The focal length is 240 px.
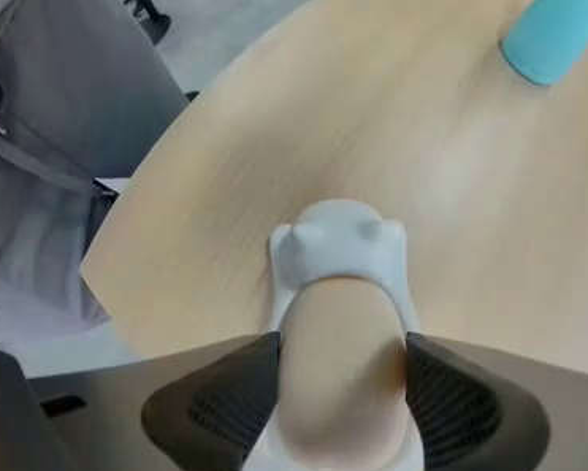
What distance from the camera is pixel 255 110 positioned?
0.668 ft

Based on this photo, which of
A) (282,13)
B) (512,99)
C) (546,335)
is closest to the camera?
(546,335)

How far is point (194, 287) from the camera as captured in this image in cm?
19.4

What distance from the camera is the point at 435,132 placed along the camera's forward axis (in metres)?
0.17

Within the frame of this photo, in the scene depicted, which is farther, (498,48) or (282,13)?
(282,13)

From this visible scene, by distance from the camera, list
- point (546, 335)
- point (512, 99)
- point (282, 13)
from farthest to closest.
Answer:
point (282, 13) → point (512, 99) → point (546, 335)

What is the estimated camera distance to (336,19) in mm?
208

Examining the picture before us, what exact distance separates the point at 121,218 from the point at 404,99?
288 millimetres

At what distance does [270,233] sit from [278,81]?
144 mm

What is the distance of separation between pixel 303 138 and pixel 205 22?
6.177 feet

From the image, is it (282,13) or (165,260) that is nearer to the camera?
(165,260)

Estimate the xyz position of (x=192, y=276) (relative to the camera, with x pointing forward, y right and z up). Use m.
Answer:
(0.195, -0.083, -0.034)

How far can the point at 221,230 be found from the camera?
0.20 m

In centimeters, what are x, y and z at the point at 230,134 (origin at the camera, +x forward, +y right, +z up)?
(20.4, -5.8, 8.8)

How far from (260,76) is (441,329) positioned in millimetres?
275

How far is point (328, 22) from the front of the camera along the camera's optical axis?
0.684ft

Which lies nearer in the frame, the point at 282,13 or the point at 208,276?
the point at 208,276

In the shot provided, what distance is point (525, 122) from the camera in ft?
0.52

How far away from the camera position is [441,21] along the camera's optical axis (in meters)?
0.19

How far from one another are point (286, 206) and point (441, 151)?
140 millimetres

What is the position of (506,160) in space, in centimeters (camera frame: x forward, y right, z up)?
(16.0, 19.1, 6.7)

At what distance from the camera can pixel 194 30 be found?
1316 mm

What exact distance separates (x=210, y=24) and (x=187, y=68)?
414 mm
